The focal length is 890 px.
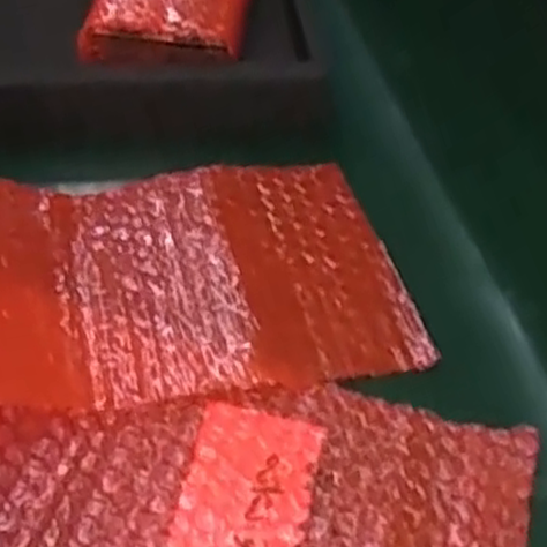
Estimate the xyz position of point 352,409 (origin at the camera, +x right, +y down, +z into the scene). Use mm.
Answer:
(33, 58, 383)

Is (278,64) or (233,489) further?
(278,64)

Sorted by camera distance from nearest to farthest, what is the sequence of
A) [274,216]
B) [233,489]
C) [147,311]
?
[233,489], [147,311], [274,216]

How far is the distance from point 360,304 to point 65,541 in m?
0.177

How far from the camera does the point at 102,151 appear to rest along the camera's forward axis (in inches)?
19.57

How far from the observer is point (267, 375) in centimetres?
38.7

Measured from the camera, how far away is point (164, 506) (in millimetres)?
347

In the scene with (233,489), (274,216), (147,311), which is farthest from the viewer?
(274,216)

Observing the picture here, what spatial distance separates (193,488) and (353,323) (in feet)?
0.374

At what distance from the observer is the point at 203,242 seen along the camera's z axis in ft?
1.419

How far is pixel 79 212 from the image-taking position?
17.82 inches

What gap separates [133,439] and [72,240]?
11.8cm

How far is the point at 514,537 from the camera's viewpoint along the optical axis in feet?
1.119

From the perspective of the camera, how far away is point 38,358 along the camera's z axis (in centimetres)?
37.7

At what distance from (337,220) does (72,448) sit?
0.603 ft

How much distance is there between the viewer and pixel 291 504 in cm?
35.3

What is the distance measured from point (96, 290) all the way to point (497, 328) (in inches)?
7.44

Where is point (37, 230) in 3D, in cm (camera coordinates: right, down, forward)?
(-11.5, -2.1, 42.8)

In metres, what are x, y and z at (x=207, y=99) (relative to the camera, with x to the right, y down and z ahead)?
(-0.037, -0.097, 0.497)

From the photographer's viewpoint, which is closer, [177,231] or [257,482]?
[257,482]

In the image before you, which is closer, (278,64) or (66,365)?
(66,365)

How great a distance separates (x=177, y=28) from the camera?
0.490 m

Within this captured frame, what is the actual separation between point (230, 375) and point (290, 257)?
0.078m
